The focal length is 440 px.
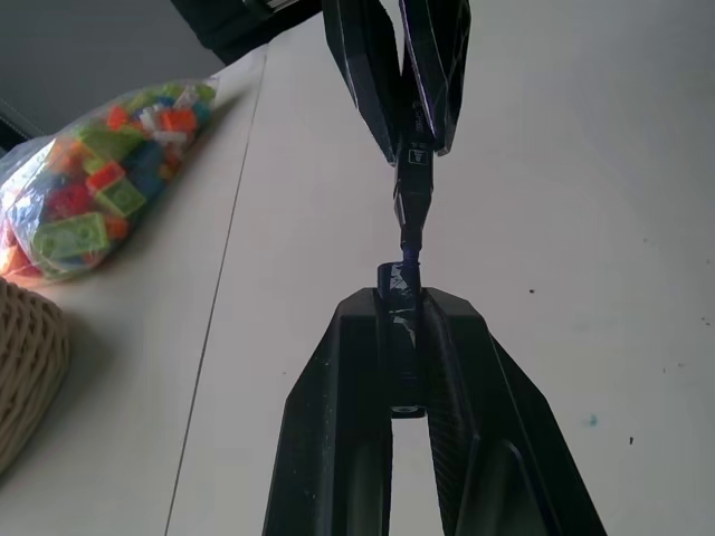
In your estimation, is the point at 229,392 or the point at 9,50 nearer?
the point at 229,392

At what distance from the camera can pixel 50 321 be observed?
322mm

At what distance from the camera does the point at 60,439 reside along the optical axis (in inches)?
10.85

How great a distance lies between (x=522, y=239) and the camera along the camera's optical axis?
20.4 cm

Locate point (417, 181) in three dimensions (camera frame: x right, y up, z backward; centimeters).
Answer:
(1.5, 2.2, -10.9)

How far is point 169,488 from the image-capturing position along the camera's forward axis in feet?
0.717

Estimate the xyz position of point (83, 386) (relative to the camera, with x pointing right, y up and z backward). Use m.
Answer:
(-0.188, -0.080, -0.297)

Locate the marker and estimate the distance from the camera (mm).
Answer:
(410, 201), 107 mm

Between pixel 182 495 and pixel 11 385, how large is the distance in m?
0.149

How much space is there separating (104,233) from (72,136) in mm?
107

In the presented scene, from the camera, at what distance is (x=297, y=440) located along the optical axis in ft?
0.204

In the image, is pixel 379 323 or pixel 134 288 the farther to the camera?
pixel 134 288

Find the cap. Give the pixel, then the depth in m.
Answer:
[398,281], 0.097 m

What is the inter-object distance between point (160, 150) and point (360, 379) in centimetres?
41.7

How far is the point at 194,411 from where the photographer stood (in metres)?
0.241

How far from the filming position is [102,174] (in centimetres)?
37.5

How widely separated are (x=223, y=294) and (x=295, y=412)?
23.6 cm

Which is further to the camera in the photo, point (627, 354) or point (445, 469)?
point (627, 354)

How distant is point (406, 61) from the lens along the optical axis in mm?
113
